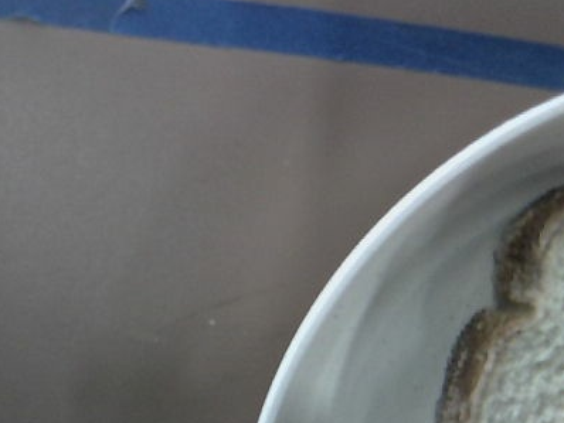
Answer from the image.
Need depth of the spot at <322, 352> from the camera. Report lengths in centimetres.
Somewhere near 14.9 cm.

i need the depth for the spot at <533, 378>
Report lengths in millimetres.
I'd say 151 mm.

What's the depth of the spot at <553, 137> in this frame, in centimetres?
14.7 cm or so.

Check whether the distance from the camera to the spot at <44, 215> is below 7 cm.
nope

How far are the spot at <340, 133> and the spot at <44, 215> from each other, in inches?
2.7 in or so.

